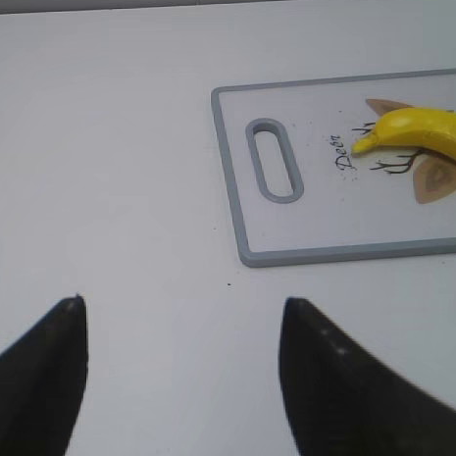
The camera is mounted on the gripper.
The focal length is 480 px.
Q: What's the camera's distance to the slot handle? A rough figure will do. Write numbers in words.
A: forty-six centimetres
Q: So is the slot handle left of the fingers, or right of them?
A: right
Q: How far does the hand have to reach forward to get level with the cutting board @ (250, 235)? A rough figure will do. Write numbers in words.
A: twenty-seven centimetres
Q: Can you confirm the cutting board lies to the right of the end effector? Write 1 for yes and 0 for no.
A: 1
